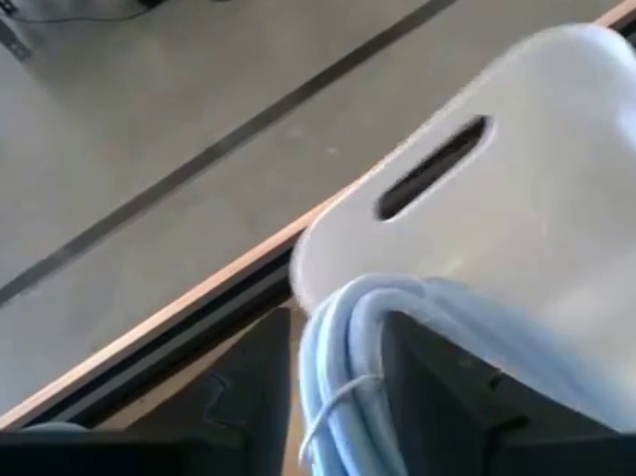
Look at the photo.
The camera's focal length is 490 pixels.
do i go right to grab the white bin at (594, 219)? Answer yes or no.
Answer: yes
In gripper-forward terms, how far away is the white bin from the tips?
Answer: 4.2in
